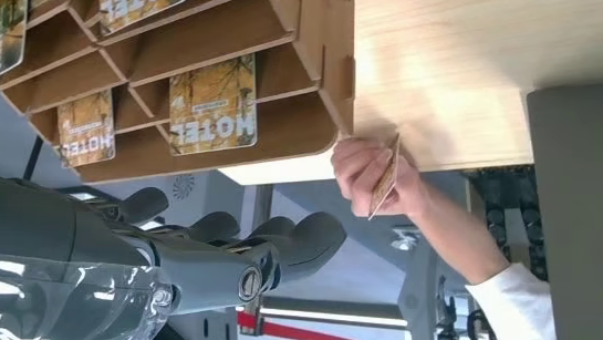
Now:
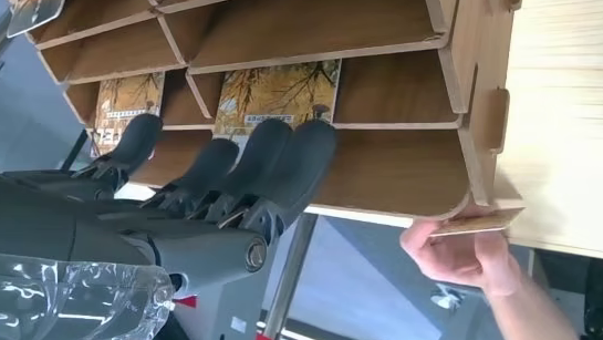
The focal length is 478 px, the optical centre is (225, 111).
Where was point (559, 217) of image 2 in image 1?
[447, 141]
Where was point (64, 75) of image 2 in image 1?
[26, 107]
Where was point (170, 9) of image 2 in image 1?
[107, 42]
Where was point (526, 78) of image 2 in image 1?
[392, 38]
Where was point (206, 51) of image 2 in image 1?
[139, 68]
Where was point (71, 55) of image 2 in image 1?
[28, 91]
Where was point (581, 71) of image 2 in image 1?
[426, 26]
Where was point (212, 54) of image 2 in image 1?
[145, 70]
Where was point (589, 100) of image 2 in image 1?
[438, 46]
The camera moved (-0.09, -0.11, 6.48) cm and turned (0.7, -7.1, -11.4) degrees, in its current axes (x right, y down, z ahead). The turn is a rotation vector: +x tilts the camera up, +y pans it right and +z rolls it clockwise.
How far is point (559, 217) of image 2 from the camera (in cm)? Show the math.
In image 1: (447, 141)
Lens distortion: small
Without the rotation = (447, 141) rotated by (-0.7, 7.1, 11.4) degrees = (512, 202)
Shift in x = 512 − 559 = -47 px
Pixels from centre = 512 − 225 = 287 px
Depth = (focal length × move right − pixels from centre × move ahead) ÷ shift = (478 × (-0.09) − 287 × 6.48) ÷ (-47) = (-43.02 − 1859.76) ÷ (-47) = -1902.78 ÷ (-47) = 40.5 cm
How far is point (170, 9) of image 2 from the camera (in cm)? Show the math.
In image 1: (107, 42)
Lens distortion: small
Without the rotation = (107, 42) rotated by (-0.7, 7.1, 11.4) degrees = (183, 34)
Shift in y = 34 − 9 = 25 px
Pixels from centre = 34 − 111 = -77 px
Depth = (focal length × move down − pixels from centre × move ahead) ÷ shift = (478 × (-0.11) − (-77) × 6.48) ÷ 25 = (-52.58 − (-498.96)) ÷ 25 = 446.38 ÷ 25 = 17.9 cm
